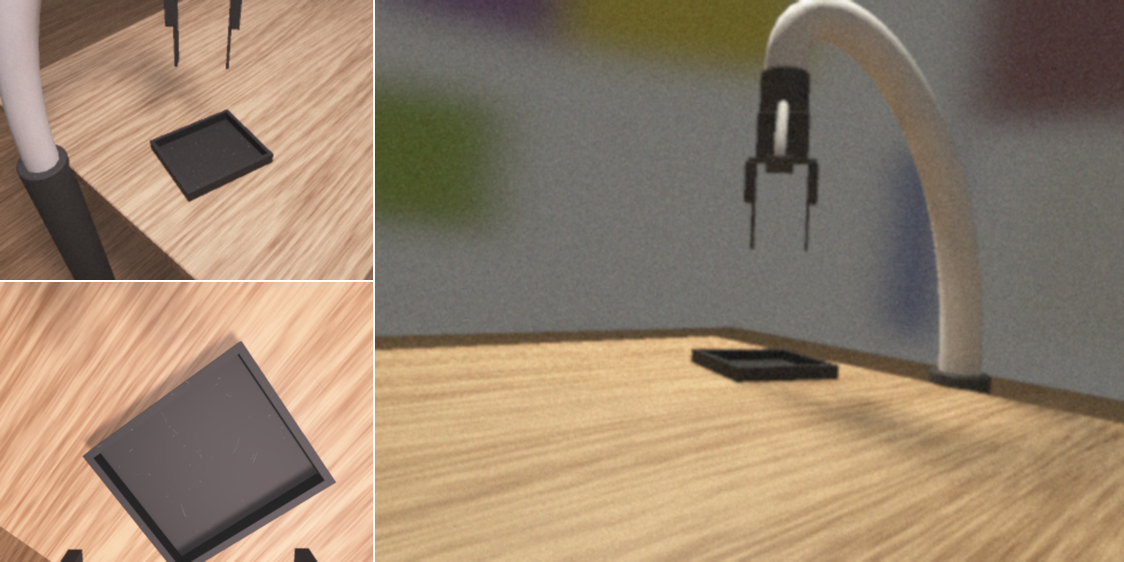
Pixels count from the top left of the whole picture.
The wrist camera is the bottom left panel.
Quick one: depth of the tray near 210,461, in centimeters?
28.3 centimeters
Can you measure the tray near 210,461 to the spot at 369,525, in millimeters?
165 millimeters
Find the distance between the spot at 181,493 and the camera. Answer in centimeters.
29.1 centimeters
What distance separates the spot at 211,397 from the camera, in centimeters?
27.1 centimeters
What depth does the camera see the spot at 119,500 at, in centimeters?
27.6 centimeters
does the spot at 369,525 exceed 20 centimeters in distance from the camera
Yep
